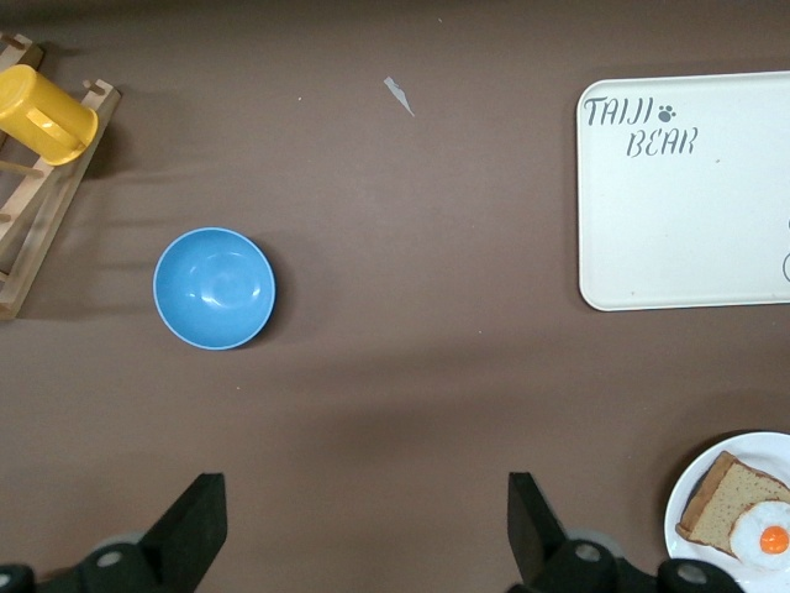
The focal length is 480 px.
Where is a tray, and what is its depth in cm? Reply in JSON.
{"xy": [684, 157], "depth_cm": 55.1}
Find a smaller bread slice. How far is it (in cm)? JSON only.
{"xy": [733, 487], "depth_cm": 54.5}
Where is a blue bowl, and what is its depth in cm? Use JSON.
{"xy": [212, 277], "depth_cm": 55.8}
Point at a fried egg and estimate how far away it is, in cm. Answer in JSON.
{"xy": [760, 530], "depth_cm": 55.2}
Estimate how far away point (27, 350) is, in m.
0.580
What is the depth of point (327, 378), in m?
0.579
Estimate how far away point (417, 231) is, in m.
0.564
